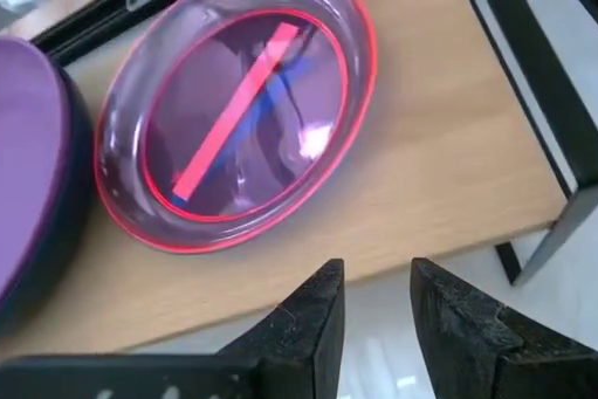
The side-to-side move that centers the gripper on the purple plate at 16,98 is 0.214m left.
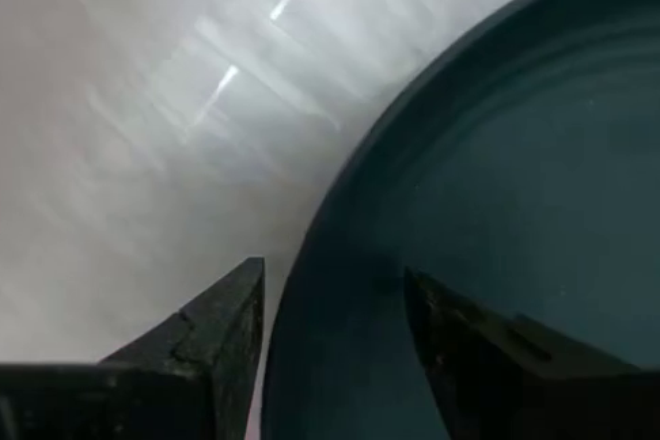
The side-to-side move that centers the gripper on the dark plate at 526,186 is 0.051m right.
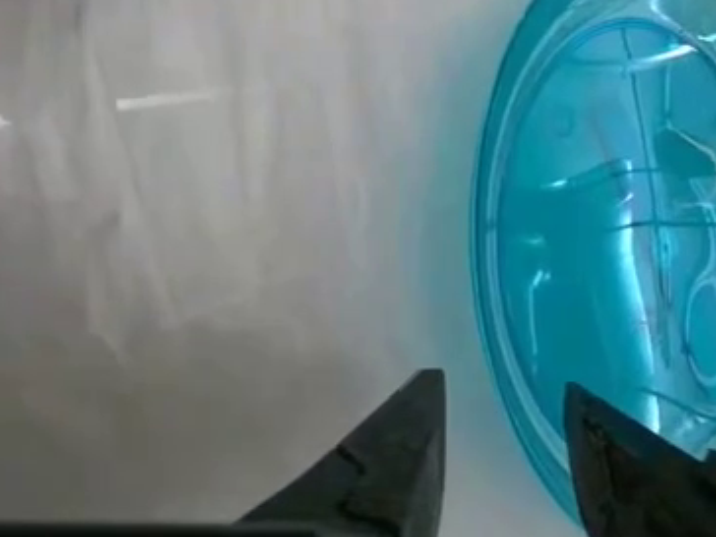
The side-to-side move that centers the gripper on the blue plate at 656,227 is 0.048m right.
